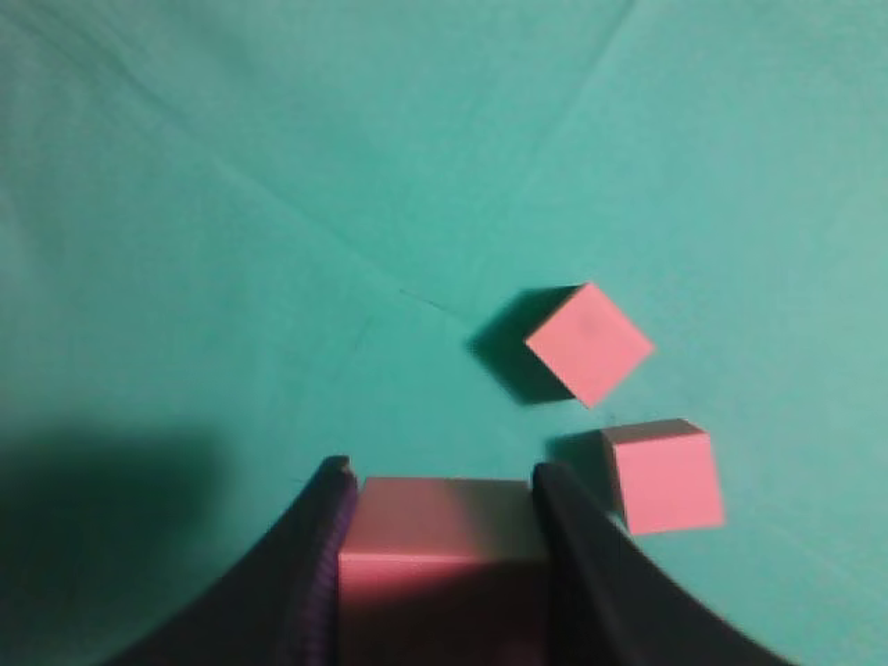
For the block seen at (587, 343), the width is 3.1 centimetres.
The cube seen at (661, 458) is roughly 3.1 centimetres across.
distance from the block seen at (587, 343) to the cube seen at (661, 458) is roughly 4.4 centimetres
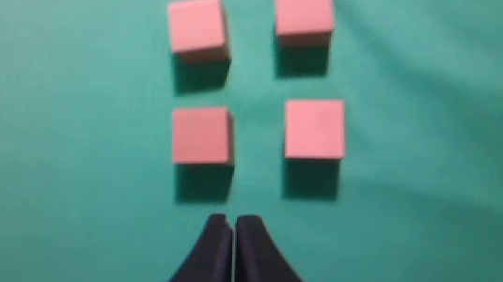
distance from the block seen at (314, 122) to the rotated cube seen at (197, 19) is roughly 8.6 centimetres
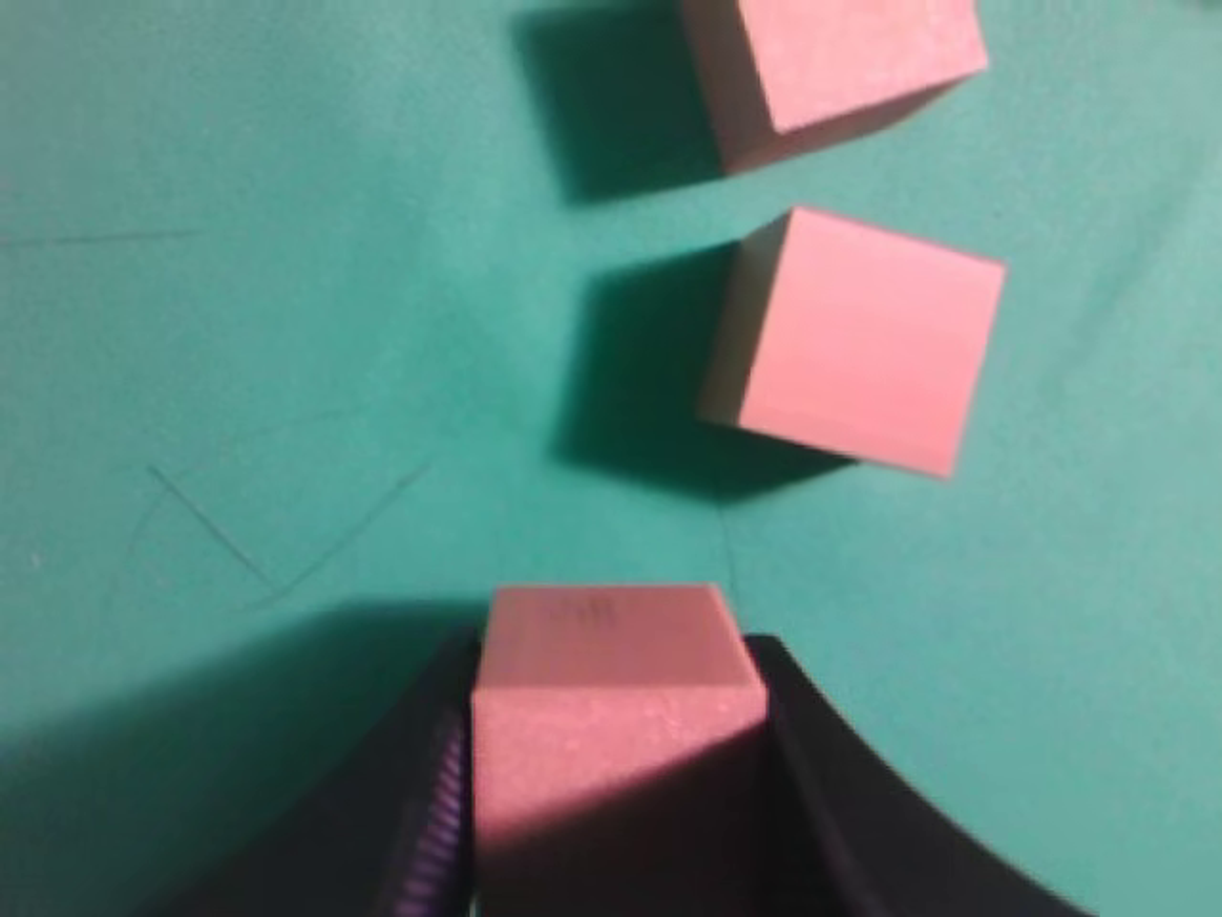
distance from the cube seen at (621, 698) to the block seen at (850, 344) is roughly 5.6 centimetres
